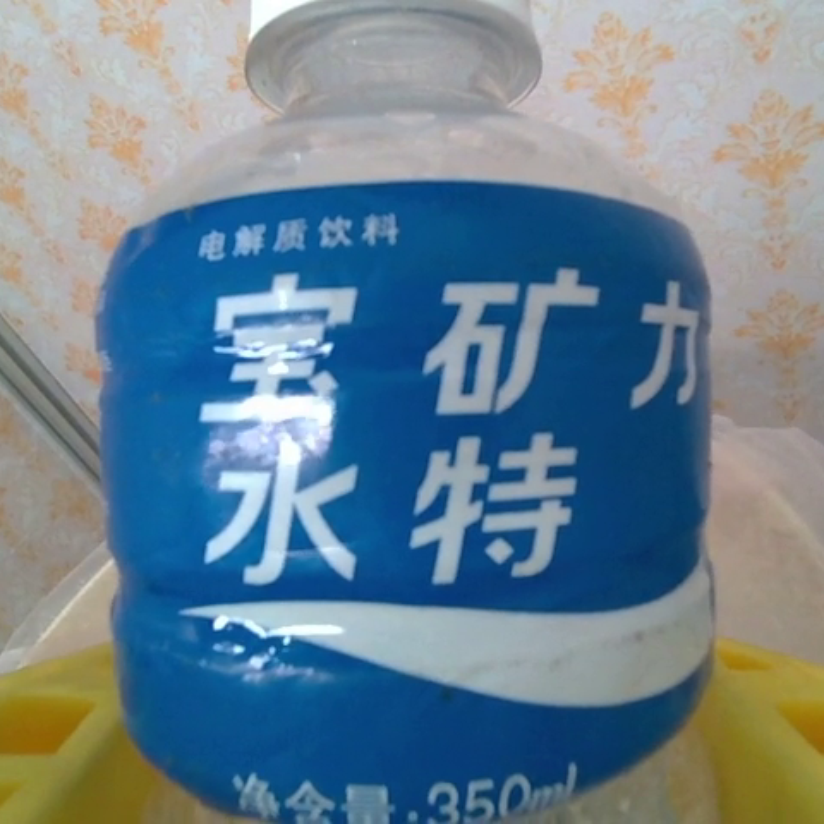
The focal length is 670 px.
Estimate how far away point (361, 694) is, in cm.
5.3
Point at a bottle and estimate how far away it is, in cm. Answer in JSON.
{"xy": [404, 325], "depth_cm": 5.5}
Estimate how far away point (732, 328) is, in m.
0.450
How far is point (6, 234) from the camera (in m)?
0.600
